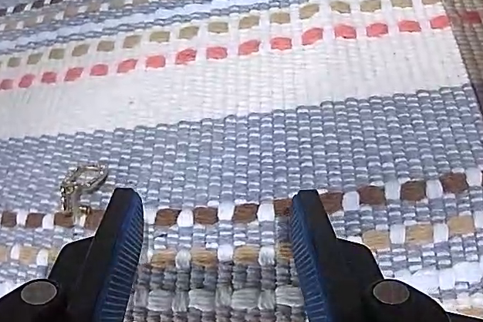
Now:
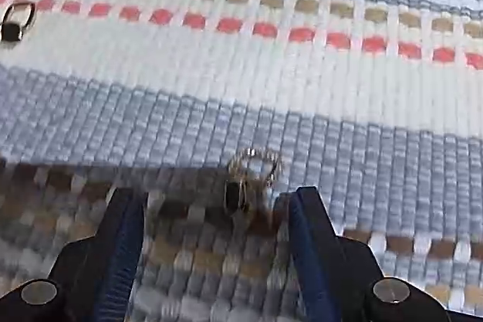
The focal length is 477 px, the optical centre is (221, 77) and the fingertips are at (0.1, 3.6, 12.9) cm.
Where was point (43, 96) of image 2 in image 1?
out of view
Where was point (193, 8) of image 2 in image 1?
[49, 68]
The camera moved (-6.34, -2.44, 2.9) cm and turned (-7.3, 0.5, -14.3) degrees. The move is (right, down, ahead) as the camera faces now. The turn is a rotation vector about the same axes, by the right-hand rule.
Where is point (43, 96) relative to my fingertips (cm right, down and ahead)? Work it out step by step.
In image 1: out of view, so can't triangulate
Depth ≈ 15.9 cm
Right of the camera ≈ -6.2 cm
Down from the camera ≈ 0.7 cm
From the fingertips = (right, down, depth) − fingertips = (-6.2, 0.7, 15.9) − (0.1, 3.6, 12.9) = (-6.3, -2.9, 3.0) cm
Is that point where the fingertips would close? no
